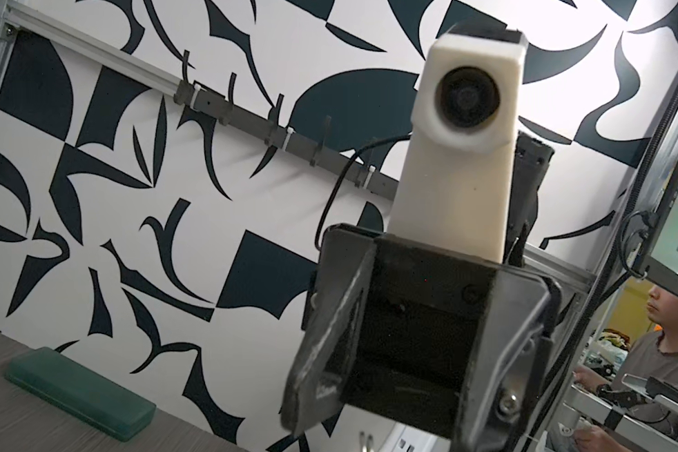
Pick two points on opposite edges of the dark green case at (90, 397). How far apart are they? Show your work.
True size: about 20.5 cm
Edge pixels: (14, 356), (146, 427)
Size in the image = sqrt((146 - 14)^2 + (427 - 356)^2) = 150 px
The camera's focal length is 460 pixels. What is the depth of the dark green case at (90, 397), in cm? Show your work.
Depth = focal length * true size / size in the image = 460 * 20.5 / 150 = 62.9 cm
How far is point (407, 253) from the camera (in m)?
0.19
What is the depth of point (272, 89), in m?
0.74
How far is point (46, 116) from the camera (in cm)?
75.7
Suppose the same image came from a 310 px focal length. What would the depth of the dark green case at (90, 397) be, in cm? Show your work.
Depth = focal length * true size / size in the image = 310 * 20.5 / 150 = 42.4 cm
